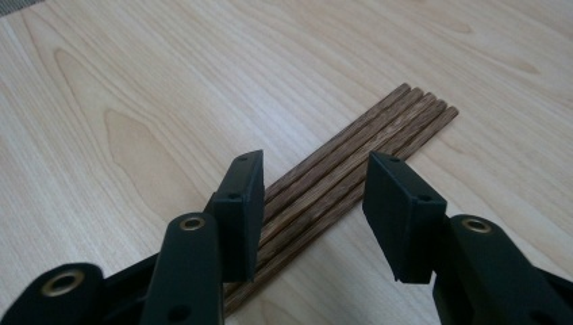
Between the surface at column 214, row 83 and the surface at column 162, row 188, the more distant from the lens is the surface at column 214, row 83.
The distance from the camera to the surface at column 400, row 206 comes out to 3.1in.
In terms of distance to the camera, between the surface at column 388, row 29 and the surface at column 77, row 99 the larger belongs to the surface at column 388, row 29.
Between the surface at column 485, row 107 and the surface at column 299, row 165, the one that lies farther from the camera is the surface at column 485, row 107.
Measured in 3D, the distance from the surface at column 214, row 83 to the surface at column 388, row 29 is 5.0in.
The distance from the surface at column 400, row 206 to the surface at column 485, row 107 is 5.6in.
